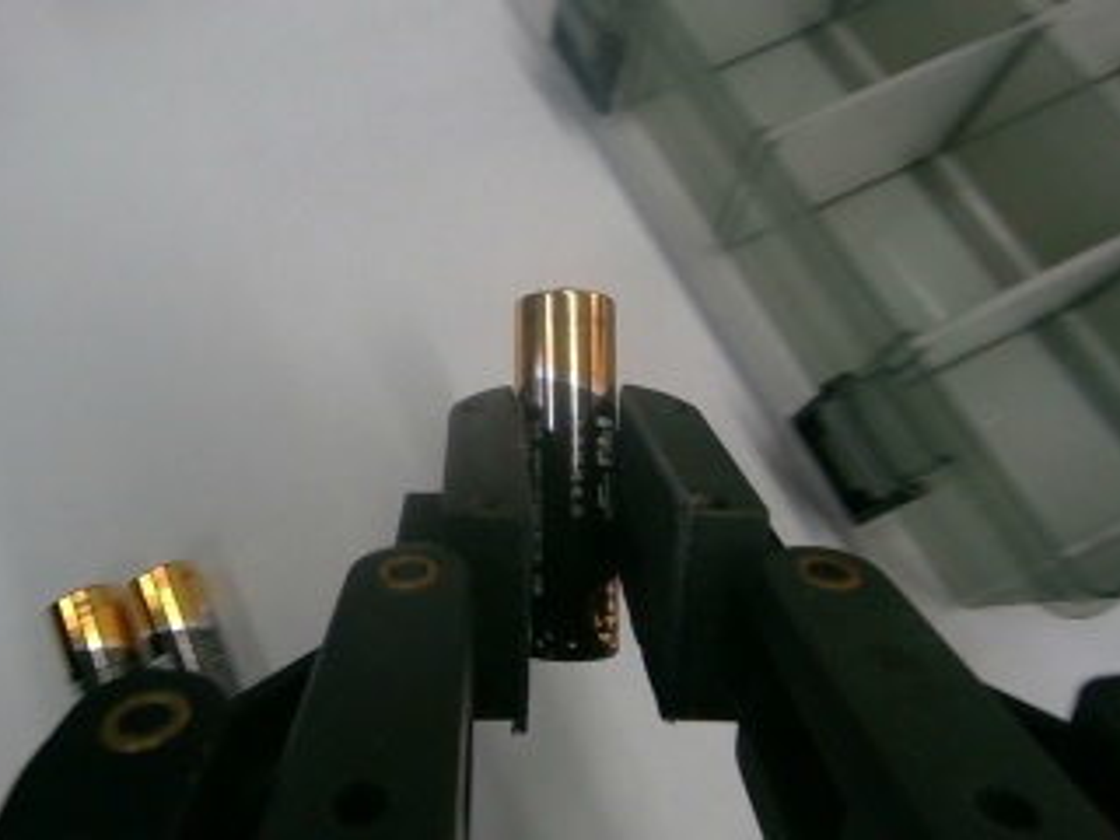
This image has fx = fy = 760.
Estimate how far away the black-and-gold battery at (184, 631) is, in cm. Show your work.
True size ≈ 1.4 cm
Endpoints: (145, 645), (214, 622)
Apparent size = √((214 - 145)² + (645 - 622)²) = 73 px
Depth = focal length × true size / apparent size = 760 × 1.4 / 73 = 14.6 cm
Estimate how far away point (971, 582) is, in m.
0.14
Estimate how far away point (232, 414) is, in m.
0.18
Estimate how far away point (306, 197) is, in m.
0.20
